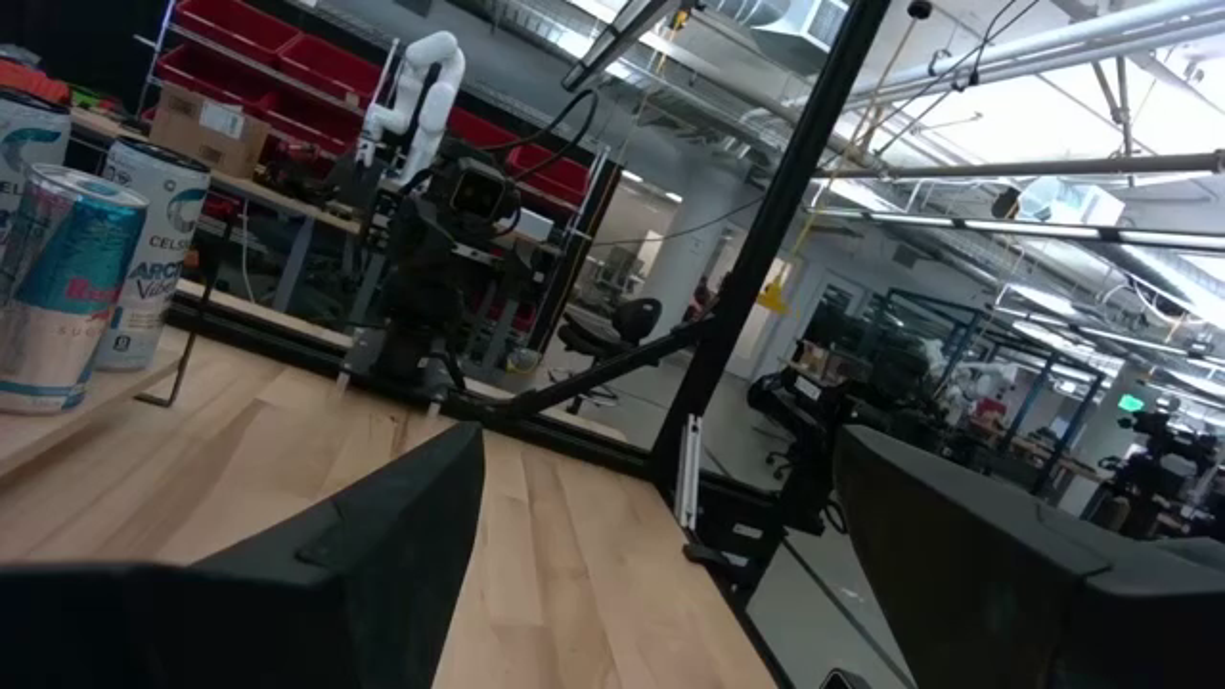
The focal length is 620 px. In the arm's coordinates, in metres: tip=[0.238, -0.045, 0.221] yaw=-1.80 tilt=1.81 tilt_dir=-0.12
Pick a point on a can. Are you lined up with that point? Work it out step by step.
Can: at (79, 222)
Where the gripper would land, going straight down: below the picture
Error right in the picture ≈ -0.298 m
Error up in the picture ≈ 0.222 m
Picture right, in the arm's axes = (cos(yaw), sin(yaw)) = (cos(-1.80), sin(-1.80)) = (-0.227, -0.974)
Picture up, in the arm's axes = (-sin(yaw), cos(yaw)) = (0.974, -0.227)
Move = error right × picture right + error up × picture up = -0.298 × (-0.227, -0.974) + 0.222 × (0.974, -0.227) = (0.284, 0.240) m
New position = tip + move = (0.238, -0.045) + (0.284, 0.240) = (0.522, 0.195) m
Length of the move = √(0.284² + 0.240²) = 0.372 m
Lined up (within 0.02 m)? 0.372 ≥ 0.02, so no
